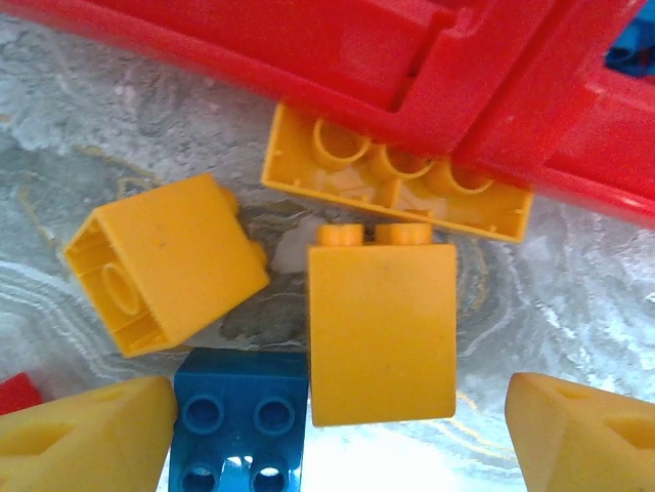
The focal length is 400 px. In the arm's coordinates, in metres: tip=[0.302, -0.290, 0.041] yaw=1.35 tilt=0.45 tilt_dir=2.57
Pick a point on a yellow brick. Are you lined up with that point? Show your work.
Yellow brick: at (381, 333)
Where the gripper would land: (338, 397)
Gap right in the image ≈ 0.008 m
Gap up in the image ≈ 0.016 m
Image right, in the arm's axes = (cos(yaw), sin(yaw)) = (cos(1.35), sin(1.35)) = (0.219, 0.976)
Image up, in the arm's axes = (-sin(yaw), cos(yaw)) = (-0.976, 0.219)
Move = gap right × image right + gap up × image up = 0.008 × (0.219, 0.976) + 0.016 × (-0.976, 0.219) = (-0.014, 0.011) m
New position = tip + move = (0.302, -0.290) + (-0.014, 0.011) = (0.288, -0.279) m
Distance to move = √((-0.014)² + 0.011²) = 0.018 m
Lined up (within 0.02 m)? 0.018 < 0.02, so yes
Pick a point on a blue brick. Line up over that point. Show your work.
Blue brick: at (241, 420)
Where the gripper would land: (338, 397)
Gap right in the image ≈ -0.023 m
Gap up in the image ≈ -0.007 m
Image right, in the arm's axes = (cos(yaw), sin(yaw)) = (cos(1.35), sin(1.35)) = (0.219, 0.976)
Image up, in the arm's axes = (-sin(yaw), cos(yaw)) = (-0.976, 0.219)
Move = gap right × image right + gap up × image up = -0.023 × (0.219, 0.976) + (-0.007) × (-0.976, 0.219) = (0.002, -0.024) m
New position = tip + move = (0.302, -0.290) + (0.002, -0.024) = (0.304, -0.314) m
Distance to move = √(0.002² + (-0.024)²) = 0.024 m
Lined up already (within 0.02 m)? 0.024 ≥ 0.02, so no
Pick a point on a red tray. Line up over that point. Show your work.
Red tray: at (307, 51)
Where the gripper would land: (338, 397)
Gap right in the image ≈ -0.009 m
Gap up in the image ≈ 0.070 m
Image right, in the arm's axes = (cos(yaw), sin(yaw)) = (cos(1.35), sin(1.35)) = (0.219, 0.976)
Image up, in the arm's axes = (-sin(yaw), cos(yaw)) = (-0.976, 0.219)
Move = gap right × image right + gap up × image up = -0.009 × (0.219, 0.976) + 0.070 × (-0.976, 0.219) = (-0.070, 0.007) m
New position = tip + move = (0.302, -0.290) + (-0.070, 0.007) = (0.232, -0.283) m
Distance to move = √((-0.070)² + 0.007²) = 0.070 m
Lined up already (within 0.02 m)? 0.070 ≥ 0.02, so no
